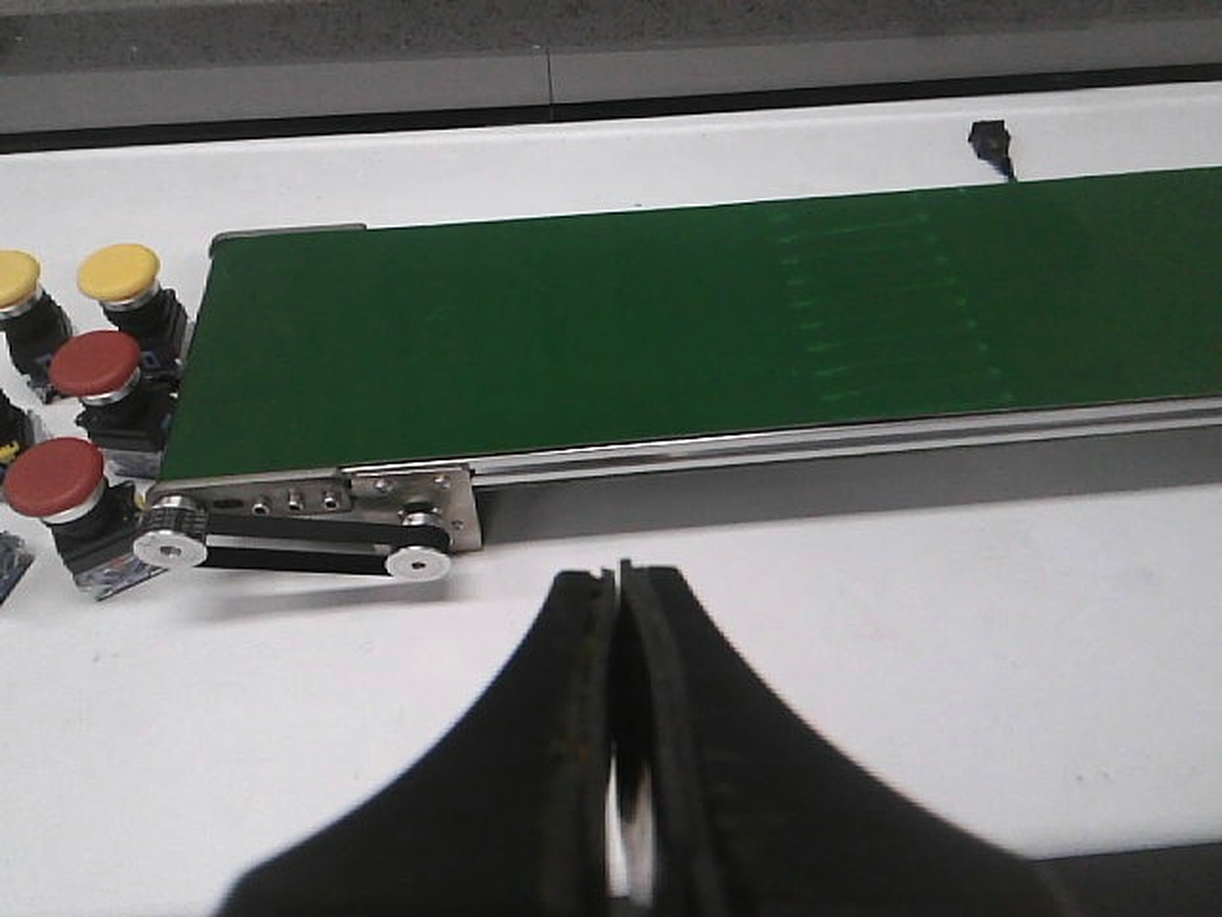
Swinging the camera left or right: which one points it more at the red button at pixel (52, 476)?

left

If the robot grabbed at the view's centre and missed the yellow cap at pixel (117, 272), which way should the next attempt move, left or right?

left

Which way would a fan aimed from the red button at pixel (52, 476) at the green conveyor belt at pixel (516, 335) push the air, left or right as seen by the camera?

right

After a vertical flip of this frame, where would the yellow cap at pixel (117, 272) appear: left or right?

left

